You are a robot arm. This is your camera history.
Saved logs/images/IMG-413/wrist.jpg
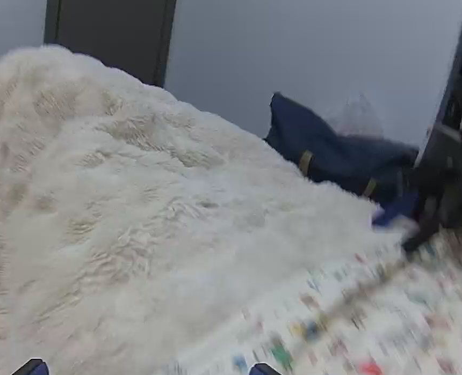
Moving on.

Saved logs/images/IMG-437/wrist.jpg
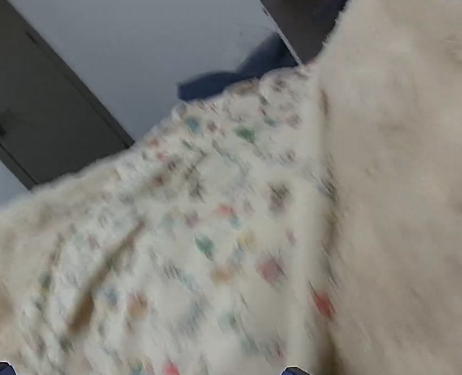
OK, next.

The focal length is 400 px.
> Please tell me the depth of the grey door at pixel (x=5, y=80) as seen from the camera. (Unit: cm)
210.6 centimetres
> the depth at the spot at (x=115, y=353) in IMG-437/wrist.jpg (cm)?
25.7 centimetres
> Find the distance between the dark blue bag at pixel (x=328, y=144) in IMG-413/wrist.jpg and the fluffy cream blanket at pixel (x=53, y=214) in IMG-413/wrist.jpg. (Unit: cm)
122.8 centimetres
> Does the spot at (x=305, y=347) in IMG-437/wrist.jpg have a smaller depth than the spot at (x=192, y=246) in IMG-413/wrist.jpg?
yes
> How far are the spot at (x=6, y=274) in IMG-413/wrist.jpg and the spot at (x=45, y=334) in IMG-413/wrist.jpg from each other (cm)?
10.6 centimetres
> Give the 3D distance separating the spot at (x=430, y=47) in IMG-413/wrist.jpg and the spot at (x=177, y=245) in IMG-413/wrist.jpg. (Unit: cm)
164.7 centimetres
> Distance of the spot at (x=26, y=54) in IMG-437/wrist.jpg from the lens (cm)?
223.5 centimetres
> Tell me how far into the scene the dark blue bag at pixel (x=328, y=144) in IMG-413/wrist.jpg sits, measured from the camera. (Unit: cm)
143.7 centimetres
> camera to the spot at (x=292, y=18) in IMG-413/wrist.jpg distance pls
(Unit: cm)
181.5 centimetres
